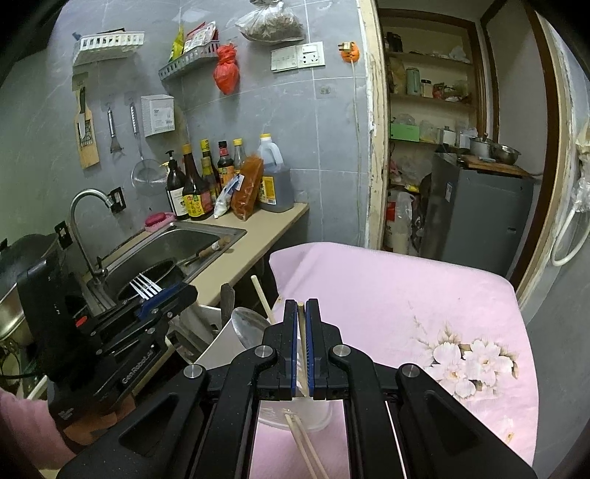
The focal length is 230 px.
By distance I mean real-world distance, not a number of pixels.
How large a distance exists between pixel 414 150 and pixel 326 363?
6.634 ft

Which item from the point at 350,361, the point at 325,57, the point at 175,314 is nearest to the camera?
the point at 350,361

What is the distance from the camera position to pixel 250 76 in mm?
594

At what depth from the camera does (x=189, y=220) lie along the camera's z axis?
0.764 m

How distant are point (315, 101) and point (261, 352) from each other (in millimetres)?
699

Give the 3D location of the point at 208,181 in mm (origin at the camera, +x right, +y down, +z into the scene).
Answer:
(-319, -244, 750)

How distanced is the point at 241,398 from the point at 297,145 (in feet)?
2.408

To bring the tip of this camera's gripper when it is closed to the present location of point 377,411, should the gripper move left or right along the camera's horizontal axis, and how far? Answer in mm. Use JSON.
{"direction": "right", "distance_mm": 21}

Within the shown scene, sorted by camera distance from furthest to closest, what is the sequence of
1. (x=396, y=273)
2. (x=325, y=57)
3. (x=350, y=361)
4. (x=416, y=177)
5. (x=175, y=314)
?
(x=416, y=177)
(x=325, y=57)
(x=396, y=273)
(x=175, y=314)
(x=350, y=361)

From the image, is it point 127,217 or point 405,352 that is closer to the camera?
point 405,352

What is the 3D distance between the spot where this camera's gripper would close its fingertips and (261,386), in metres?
0.067

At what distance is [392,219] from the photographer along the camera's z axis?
1.530 metres

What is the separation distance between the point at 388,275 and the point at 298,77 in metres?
0.616

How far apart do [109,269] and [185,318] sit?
1.779 ft

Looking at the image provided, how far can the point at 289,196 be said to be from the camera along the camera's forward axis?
72.7 cm

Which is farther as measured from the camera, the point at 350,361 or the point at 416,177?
the point at 416,177

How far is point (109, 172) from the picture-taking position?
543 mm

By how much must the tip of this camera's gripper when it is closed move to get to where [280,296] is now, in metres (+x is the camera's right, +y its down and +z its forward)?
(-0.030, 0.052, 0.281)

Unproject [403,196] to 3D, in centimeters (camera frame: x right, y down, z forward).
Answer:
(80.2, -38.7, 153.0)

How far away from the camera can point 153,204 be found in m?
0.748

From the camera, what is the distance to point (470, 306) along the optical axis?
0.324 meters

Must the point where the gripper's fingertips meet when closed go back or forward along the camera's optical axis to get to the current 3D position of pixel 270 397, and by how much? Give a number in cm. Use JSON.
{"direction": "back", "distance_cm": 6.4}

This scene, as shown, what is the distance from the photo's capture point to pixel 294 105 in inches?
23.98

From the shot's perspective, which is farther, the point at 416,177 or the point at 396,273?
the point at 416,177

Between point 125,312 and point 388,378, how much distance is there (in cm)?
21.1

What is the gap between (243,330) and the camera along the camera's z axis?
0.641 feet

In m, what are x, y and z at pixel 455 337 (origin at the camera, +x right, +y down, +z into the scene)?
(0.262, 0.147, 0.285)
